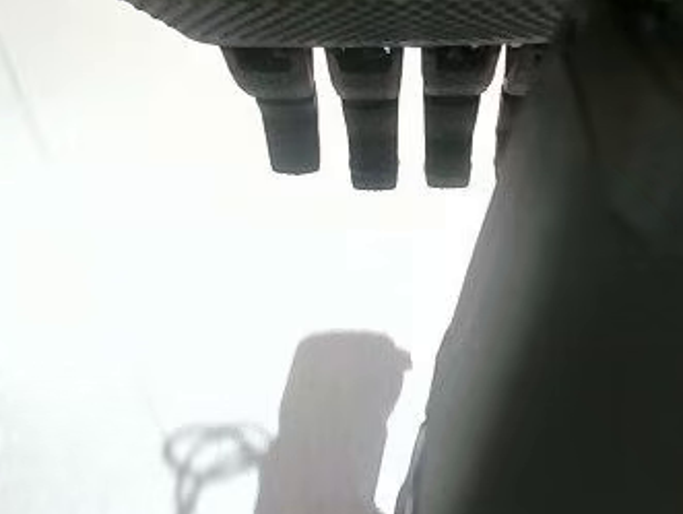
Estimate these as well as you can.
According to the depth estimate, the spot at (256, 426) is 56.7 centimeters from the camera.
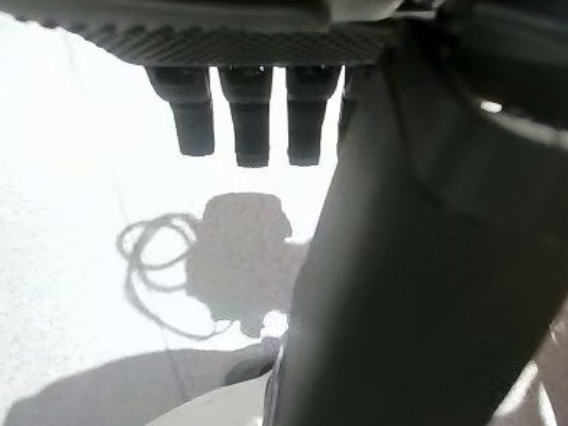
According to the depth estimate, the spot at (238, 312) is 49.4 centimeters from the camera.
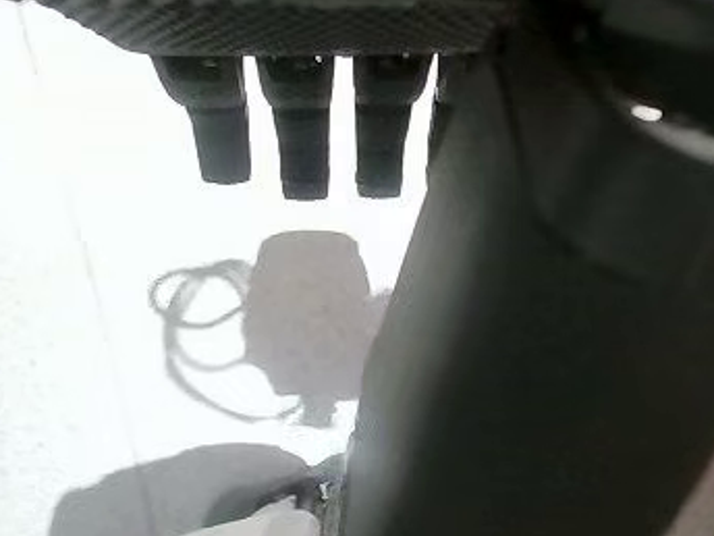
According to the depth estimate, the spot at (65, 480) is 50.4 centimeters from the camera.
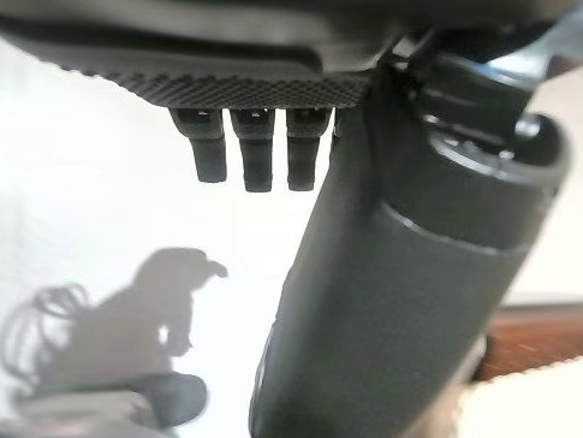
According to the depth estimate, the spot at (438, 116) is 5.9 centimeters from the camera.
